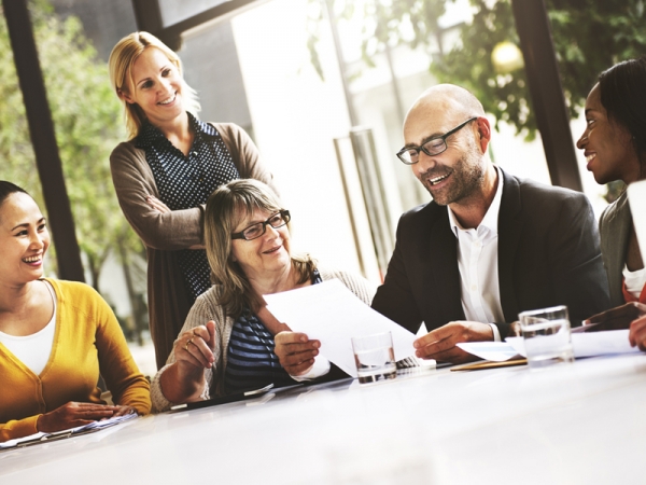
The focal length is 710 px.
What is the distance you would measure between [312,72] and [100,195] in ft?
3.98

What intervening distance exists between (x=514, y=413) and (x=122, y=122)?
9.24ft

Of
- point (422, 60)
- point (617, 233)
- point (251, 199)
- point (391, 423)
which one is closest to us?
point (391, 423)

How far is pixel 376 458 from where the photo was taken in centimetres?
85

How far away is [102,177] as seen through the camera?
3.52 m

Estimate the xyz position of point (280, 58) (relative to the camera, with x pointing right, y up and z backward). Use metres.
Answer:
(-0.20, 0.87, -3.39)

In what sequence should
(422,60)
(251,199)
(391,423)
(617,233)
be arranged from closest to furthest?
1. (391,423)
2. (617,233)
3. (251,199)
4. (422,60)

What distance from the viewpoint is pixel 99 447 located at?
157cm

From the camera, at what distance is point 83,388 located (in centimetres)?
281

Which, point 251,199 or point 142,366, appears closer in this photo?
point 251,199

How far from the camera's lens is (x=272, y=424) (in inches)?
54.7

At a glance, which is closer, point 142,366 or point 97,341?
point 97,341

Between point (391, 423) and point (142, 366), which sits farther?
point (142, 366)

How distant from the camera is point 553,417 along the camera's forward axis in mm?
878

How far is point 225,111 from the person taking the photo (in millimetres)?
3408

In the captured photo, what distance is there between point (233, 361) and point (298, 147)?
4.12 feet

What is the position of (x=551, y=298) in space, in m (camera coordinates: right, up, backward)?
(0.69, -0.17, -2.14)

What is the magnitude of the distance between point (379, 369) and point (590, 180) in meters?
1.48

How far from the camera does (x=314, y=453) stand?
97 centimetres

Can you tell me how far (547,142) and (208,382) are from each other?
5.23 ft

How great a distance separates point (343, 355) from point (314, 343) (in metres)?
0.08

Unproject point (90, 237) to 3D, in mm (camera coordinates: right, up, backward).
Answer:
(-1169, 24, -3598)

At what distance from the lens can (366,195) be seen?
3314 millimetres
